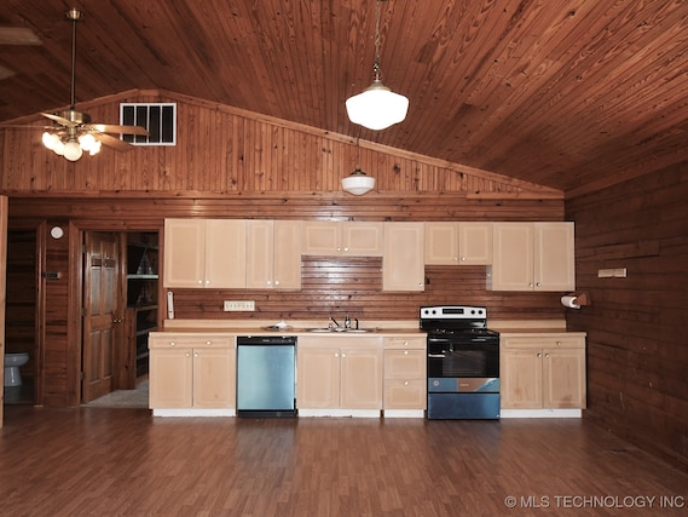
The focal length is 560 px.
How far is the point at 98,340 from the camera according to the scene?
6.57 m

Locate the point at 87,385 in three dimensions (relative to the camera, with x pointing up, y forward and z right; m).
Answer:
(-1.45, 6.31, -2.92)

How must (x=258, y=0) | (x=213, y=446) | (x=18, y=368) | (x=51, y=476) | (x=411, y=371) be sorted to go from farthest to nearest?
1. (x=18, y=368)
2. (x=411, y=371)
3. (x=213, y=446)
4. (x=51, y=476)
5. (x=258, y=0)

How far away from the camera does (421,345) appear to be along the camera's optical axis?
18.4ft

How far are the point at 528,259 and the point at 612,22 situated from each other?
358 cm

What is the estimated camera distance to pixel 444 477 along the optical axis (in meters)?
3.93

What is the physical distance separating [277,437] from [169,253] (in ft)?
7.46

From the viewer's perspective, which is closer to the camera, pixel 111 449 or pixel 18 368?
pixel 111 449

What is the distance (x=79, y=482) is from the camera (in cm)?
380

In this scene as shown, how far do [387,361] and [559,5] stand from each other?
378 centimetres

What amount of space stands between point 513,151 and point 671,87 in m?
1.93

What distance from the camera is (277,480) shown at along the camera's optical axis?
152 inches

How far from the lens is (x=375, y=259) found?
6.19m

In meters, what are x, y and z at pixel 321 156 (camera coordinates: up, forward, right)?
(1.09, 5.98, -0.25)

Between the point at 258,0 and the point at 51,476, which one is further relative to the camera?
the point at 51,476

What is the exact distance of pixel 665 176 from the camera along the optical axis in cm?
435

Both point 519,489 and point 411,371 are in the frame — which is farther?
point 411,371

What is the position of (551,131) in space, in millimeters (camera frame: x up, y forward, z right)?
(957, 4211, 1567)

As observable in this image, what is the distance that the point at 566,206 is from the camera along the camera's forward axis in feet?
20.2

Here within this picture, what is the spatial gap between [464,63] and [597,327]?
10.8 feet

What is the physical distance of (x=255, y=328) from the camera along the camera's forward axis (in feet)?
19.9

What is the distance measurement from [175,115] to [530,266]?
13.5 feet

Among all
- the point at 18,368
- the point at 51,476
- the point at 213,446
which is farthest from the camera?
the point at 18,368
